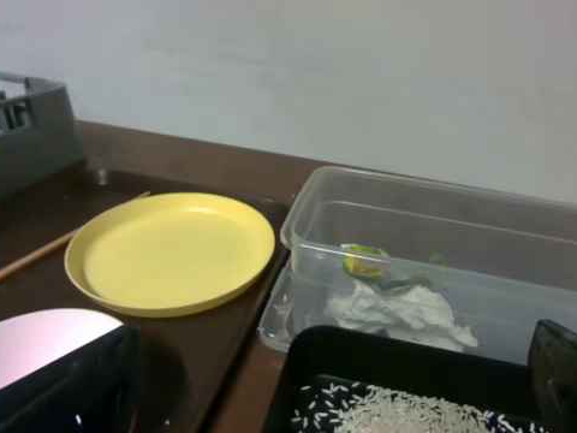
Prompt: Give me the side offset to the yellow plate at 168,254, measured from the fingertips.
A: 6.2 in to the right
B: 6.2 in to the left
Response: B

Prompt: Forward gap along the gripper's pointing direction between gripper tips and the yellow plate at 168,254?
A: 26.5 in
B: 43.0 in
C: 10.1 in
D: 16.3 in
Response: C

